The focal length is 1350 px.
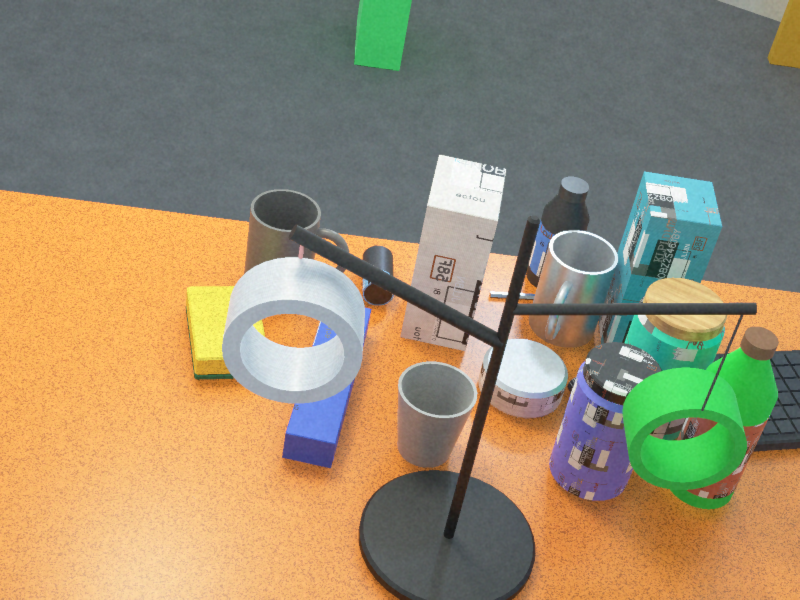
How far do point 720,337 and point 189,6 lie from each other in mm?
2517

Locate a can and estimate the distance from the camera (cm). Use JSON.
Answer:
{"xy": [527, 379], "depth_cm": 131.5}

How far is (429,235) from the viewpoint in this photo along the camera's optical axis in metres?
1.300

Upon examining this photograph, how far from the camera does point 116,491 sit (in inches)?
46.32

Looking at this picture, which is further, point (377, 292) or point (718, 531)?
point (377, 292)

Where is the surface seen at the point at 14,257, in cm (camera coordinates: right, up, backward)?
(-39.6, 4.4, -139.0)

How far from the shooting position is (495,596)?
113.5 centimetres

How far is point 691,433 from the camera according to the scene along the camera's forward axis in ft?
4.049

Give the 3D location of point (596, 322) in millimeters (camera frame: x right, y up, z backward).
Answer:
(205, -23, -1414)

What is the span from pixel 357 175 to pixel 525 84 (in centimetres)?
64.9

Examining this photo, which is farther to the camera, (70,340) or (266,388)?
(70,340)

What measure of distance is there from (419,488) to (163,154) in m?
1.910

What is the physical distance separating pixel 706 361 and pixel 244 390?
43.6 centimetres

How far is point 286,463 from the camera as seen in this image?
1.232m

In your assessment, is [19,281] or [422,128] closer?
[19,281]

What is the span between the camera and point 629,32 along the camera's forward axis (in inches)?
147.84

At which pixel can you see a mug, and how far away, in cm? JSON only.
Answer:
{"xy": [573, 285], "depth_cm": 136.2}

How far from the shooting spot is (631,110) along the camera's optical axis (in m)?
3.434

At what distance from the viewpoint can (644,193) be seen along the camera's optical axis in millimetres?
1330
